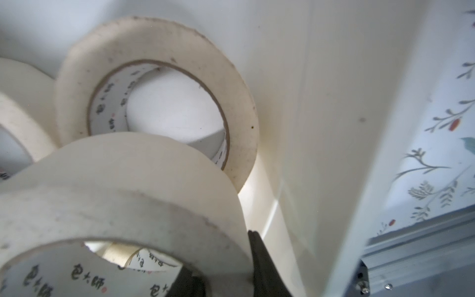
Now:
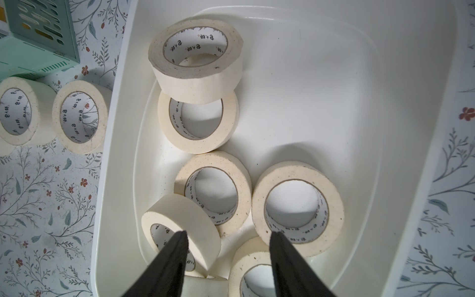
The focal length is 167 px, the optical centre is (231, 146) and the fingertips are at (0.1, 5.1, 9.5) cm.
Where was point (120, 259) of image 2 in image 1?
out of view
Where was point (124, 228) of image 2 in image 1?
out of view
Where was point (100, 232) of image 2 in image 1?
out of view
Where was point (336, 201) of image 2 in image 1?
[234, 92]
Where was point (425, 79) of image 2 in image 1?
out of view
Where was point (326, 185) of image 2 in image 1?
[204, 59]
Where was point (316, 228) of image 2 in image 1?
[221, 158]
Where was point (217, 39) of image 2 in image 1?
out of view
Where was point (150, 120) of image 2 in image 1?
out of view
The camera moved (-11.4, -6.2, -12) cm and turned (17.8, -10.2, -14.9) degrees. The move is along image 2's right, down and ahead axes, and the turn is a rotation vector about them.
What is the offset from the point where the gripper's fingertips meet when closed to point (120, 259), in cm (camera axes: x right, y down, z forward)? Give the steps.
Match in image 1: out of view, so can't triangulate
Depth by eye ≈ 25.9 cm
Right of the camera ≈ -17.2 cm
Down from the camera ≈ 16.5 cm
Offset = (right, down, depth) − fingertips = (-17.2, 16.5, 25.9) − (0.1, 5.1, 9.5) = (-17.3, 11.4, 16.4) cm
Is that point where the fingertips would close? no
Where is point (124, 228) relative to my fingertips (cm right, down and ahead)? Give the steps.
Match in image 1: out of view, so can't triangulate
Depth by eye ≈ 26.2 cm
Right of the camera ≈ -16.9 cm
Down from the camera ≈ 12.0 cm
Offset = (right, down, depth) − fingertips = (-16.9, 12.0, 26.2) − (0.1, 5.1, 9.5) = (-17.0, 6.9, 16.7) cm
Is that point where the fingertips would close? no
